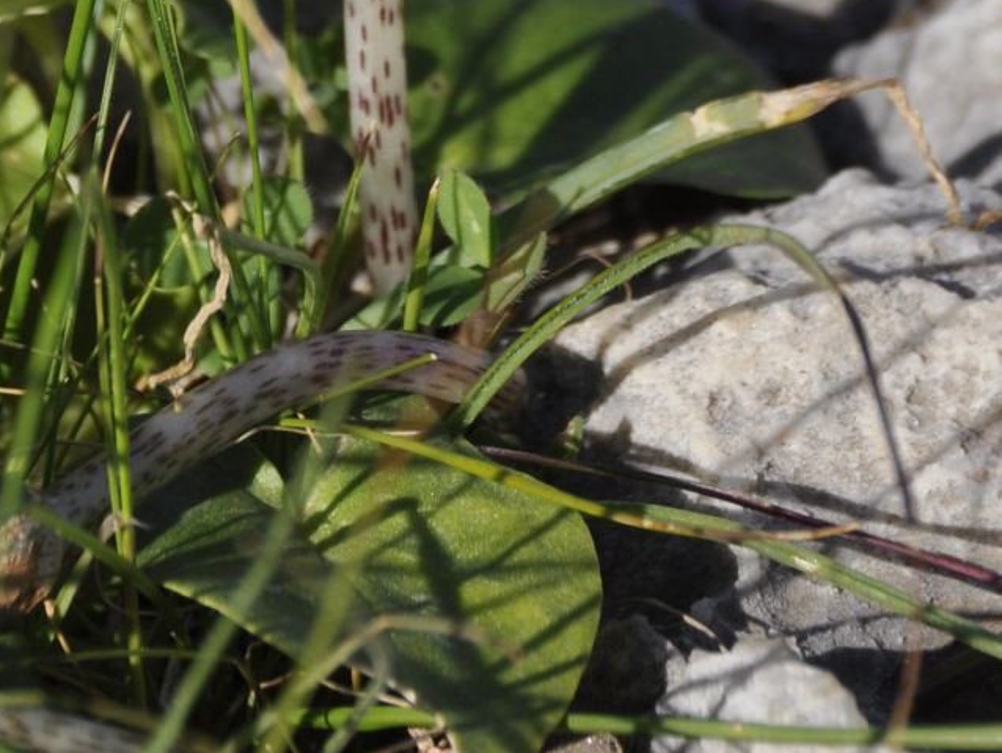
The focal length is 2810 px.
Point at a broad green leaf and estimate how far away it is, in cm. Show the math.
Position in the image: (399, 585)
Opposite edges: (178, 494), (586, 659)
Size in the image = sqrt((586 - 178)^2 + (659 - 494)^2) = 440 px
True size: about 5.2 cm
Depth = focal length * true size / size in the image = 2810 * 5.2 / 440 = 33.2 cm
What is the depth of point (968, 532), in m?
0.346
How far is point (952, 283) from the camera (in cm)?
36.8
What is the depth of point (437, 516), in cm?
34.3
